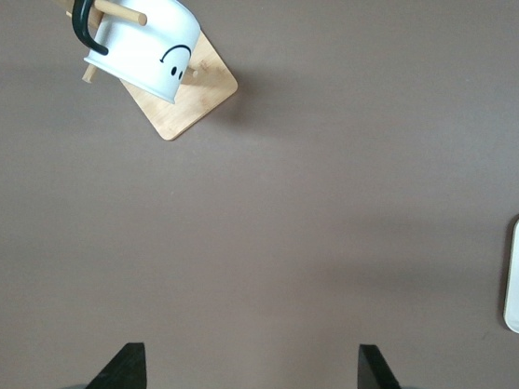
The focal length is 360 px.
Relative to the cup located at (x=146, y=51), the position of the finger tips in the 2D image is lower.
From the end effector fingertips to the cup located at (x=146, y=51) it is 12.2 in.
